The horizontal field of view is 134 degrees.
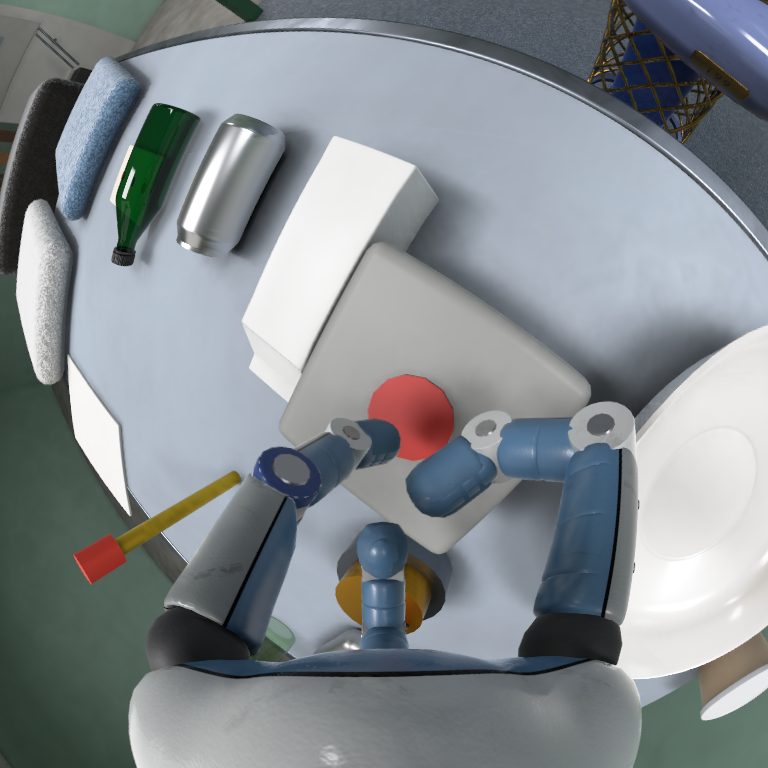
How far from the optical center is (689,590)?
15.6 cm

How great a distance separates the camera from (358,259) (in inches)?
6.61

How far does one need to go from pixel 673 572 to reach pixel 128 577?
4.047 meters

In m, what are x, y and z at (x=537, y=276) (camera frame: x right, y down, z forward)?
(0.099, -0.069, 0.188)

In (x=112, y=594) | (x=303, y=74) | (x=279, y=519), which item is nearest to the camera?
(x=279, y=519)

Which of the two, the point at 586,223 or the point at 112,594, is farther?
the point at 112,594

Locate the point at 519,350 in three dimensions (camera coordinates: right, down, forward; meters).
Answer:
(0.059, -0.015, 0.134)

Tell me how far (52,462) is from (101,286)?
4381 mm

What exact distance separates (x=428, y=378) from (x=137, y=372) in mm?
435

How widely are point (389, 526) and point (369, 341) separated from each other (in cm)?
8.8

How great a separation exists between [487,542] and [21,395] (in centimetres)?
590.5

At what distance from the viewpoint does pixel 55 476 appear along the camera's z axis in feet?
7.980

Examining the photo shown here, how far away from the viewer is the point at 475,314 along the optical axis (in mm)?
138

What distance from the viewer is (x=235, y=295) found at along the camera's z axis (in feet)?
0.912

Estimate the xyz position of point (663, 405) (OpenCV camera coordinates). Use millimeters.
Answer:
(123, 9, 108)

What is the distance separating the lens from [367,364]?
0.529ft

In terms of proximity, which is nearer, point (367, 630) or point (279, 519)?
point (279, 519)

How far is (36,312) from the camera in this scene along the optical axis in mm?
404

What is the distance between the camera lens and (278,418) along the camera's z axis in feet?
0.943

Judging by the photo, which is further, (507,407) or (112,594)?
(112,594)

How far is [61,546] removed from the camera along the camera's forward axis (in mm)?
1944

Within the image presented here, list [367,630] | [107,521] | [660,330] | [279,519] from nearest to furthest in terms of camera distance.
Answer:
1. [279,519]
2. [367,630]
3. [660,330]
4. [107,521]
